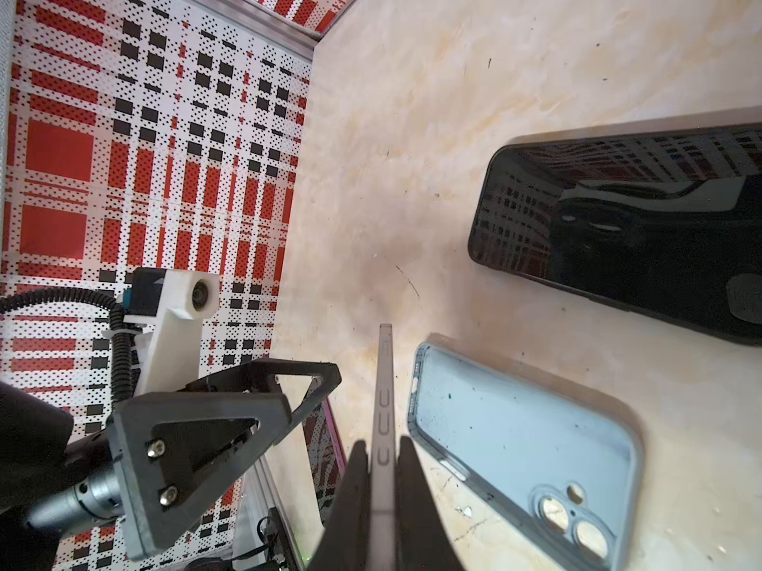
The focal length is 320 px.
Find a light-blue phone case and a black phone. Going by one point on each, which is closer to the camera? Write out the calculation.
Light-blue phone case: at (523, 434), depth ≈ 18.8 cm
Black phone: at (384, 395), depth ≈ 12.6 cm
Compare the depths: 12.6 < 18.8
Closer: black phone
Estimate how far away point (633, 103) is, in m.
0.16
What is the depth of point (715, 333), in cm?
12.0
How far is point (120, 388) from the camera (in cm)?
19.1
